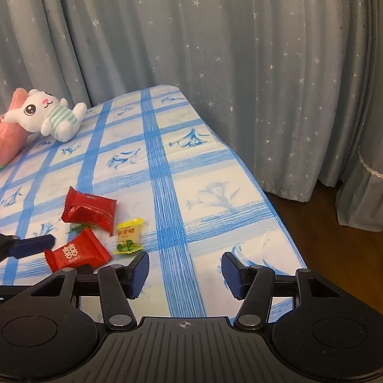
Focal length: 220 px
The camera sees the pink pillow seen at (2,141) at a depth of thirty-nine centimetres.
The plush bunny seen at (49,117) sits thirty-nine centimetres from the camera.
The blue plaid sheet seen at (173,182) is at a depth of twenty-eight centimetres.
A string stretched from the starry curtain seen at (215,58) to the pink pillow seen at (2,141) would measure sixty-seven centimetres.
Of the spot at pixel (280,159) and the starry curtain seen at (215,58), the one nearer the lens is the starry curtain seen at (215,58).
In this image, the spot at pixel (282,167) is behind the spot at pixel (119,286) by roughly ninety-nine centimetres.
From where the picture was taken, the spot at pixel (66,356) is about three centimetres away.
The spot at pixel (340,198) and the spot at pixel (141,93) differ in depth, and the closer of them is the spot at pixel (141,93).
